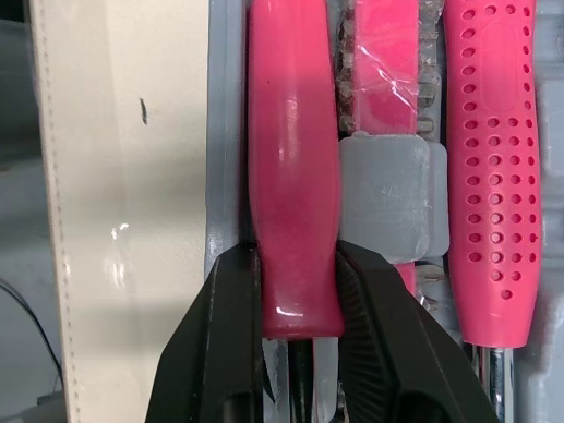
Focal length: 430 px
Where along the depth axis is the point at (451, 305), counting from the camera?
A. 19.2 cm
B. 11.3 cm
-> B
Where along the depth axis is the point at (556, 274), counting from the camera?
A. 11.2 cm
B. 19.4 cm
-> A
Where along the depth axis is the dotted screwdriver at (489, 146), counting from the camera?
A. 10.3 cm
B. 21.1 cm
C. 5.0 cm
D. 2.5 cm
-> A
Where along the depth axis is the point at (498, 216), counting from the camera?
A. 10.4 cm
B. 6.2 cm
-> A
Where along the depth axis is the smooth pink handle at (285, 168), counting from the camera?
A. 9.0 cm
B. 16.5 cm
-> A
